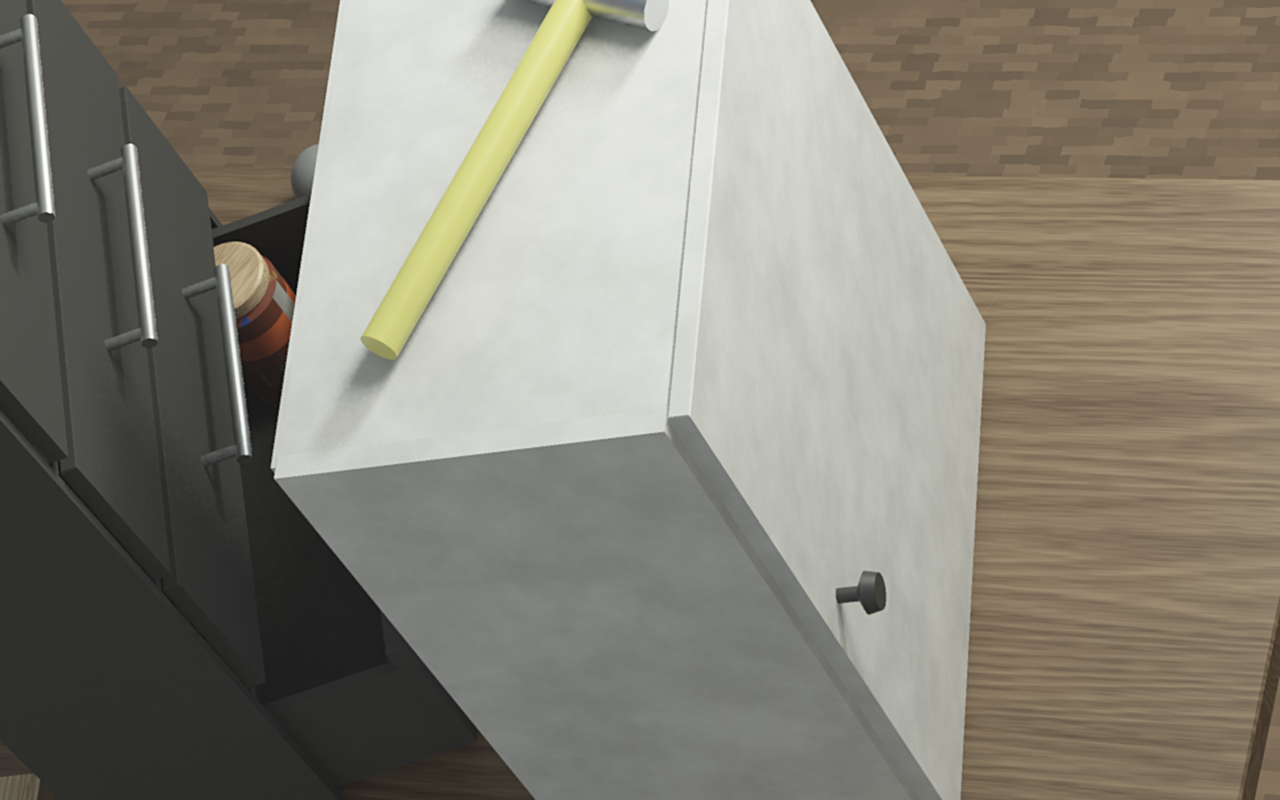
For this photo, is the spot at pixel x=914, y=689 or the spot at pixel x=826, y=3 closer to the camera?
spot at pixel x=914, y=689
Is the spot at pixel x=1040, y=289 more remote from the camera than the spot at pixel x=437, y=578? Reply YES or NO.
YES
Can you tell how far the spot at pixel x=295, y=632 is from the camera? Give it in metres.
3.30
